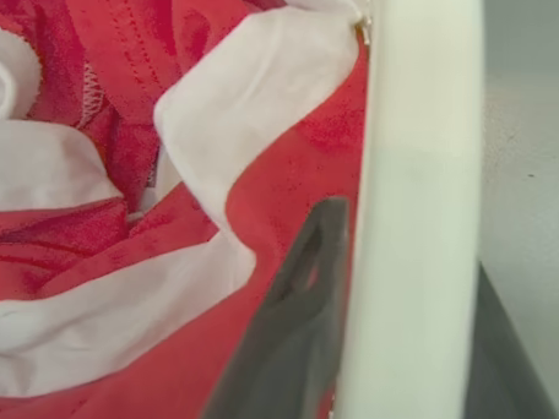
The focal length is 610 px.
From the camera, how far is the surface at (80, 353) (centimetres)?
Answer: approximately 16.7 centimetres
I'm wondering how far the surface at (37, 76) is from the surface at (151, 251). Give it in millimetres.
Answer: approximately 69 millimetres
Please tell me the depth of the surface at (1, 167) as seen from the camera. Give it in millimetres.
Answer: approximately 179 millimetres
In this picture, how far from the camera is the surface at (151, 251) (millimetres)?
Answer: approximately 175 millimetres
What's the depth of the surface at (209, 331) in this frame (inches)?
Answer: approximately 5.7 inches
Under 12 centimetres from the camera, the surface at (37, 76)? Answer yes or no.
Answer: no
